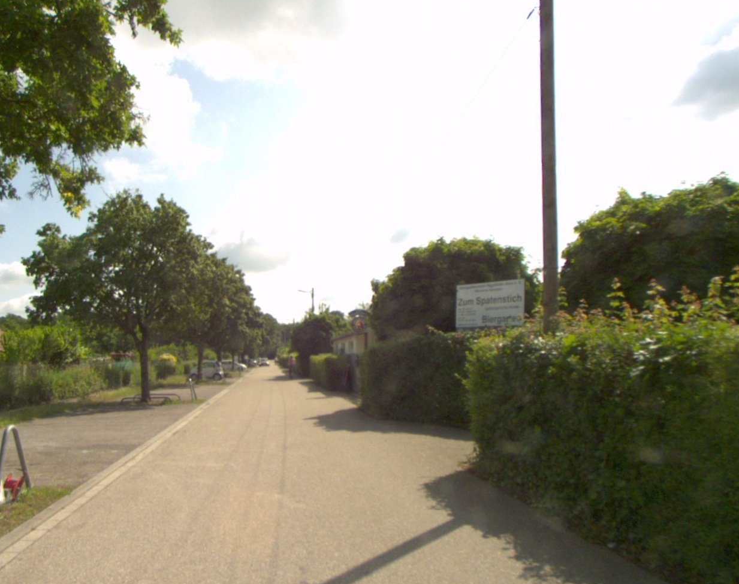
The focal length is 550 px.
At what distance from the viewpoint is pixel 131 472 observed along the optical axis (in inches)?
297

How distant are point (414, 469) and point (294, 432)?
4.45m

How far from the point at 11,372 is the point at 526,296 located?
1910cm

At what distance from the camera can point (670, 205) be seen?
1168cm

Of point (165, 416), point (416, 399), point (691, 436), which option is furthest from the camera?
point (165, 416)

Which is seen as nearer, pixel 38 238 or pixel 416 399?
pixel 416 399

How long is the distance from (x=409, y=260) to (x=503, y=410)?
843 centimetres

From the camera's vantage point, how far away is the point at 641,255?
1131 cm

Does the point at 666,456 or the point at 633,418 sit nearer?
the point at 666,456

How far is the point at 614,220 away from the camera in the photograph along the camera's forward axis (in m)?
12.7

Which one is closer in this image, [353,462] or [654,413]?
[654,413]

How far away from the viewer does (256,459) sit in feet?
28.2

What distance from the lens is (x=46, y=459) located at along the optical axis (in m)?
8.31

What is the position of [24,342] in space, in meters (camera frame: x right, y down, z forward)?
(-14.06, 1.95, 19.86)

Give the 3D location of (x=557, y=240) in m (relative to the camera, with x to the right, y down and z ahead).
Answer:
(2.19, -0.58, 7.41)

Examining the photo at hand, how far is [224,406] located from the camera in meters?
18.3

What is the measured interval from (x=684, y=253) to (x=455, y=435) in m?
5.11

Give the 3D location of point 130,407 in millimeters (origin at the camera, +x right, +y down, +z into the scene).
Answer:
(-8506, 4044, 17852)

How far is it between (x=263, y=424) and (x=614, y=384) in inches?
381

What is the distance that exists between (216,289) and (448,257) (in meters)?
9.07

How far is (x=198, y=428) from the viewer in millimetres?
12492

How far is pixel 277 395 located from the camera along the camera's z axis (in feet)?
74.9

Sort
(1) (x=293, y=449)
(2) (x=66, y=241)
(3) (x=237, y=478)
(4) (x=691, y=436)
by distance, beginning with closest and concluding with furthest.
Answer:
(4) (x=691, y=436) < (3) (x=237, y=478) < (1) (x=293, y=449) < (2) (x=66, y=241)
